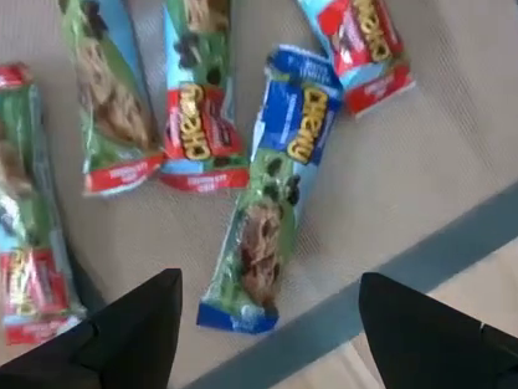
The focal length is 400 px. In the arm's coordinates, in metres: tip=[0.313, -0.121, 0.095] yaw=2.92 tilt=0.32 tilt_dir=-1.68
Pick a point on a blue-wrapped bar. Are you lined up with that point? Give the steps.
Blue-wrapped bar: at (277, 182)
Where the gripper would land: (271, 255)
Offset right in the image: about 0.003 m
Offset up in the image: about 0.036 m
Image right, in the arm's axes = (cos(yaw), sin(yaw)) = (cos(2.92), sin(2.92)) = (-0.976, 0.220)
Image up, in the arm's axes = (-sin(yaw), cos(yaw)) = (-0.220, -0.976)
Move = offset right * image right + offset up * image up = 0.003 * (-0.976, 0.220) + 0.036 * (-0.220, -0.976) = (-0.011, -0.034) m
Target = tip + move = (0.313, -0.121) + (-0.011, -0.034) = (0.302, -0.155) m
Length of the move = sqrt((-0.011)^2 + (-0.034)^2) = 0.036 m
Lined up (within 0.02 m)? 0.036 >= 0.02, so no
